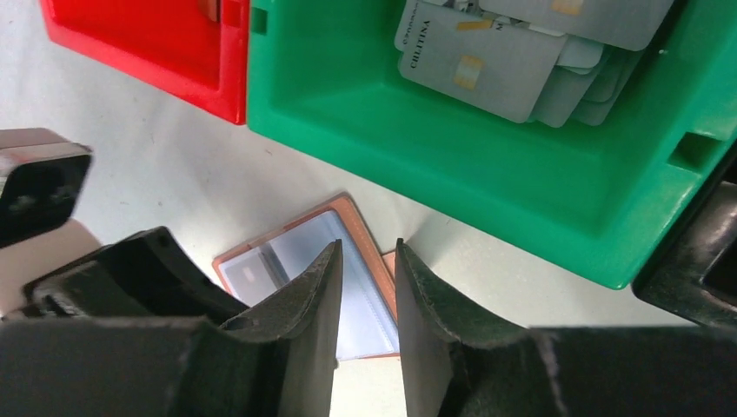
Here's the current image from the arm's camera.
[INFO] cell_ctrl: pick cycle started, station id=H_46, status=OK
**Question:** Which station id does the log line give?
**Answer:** The station id in the log is H_46.

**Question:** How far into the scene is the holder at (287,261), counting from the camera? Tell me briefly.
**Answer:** It's roughly 254mm from the lens.

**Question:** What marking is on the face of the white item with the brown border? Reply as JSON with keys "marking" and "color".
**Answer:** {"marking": "stripe", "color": "grey"}

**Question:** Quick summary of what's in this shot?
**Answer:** A close view of a pale work surface with a green bin of grey cards, part of a red bin, a brown-edged item with a white face, and dark gripper parts in the foreground.

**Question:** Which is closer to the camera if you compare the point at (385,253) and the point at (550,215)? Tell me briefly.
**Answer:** The point at (550,215) is closer.

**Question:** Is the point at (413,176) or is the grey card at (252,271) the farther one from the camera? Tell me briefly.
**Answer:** The grey card at (252,271) is deeper.

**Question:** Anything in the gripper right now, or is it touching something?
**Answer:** Can't tell from this view

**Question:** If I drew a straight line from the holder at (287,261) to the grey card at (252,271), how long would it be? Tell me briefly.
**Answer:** They're about 42mm apart.

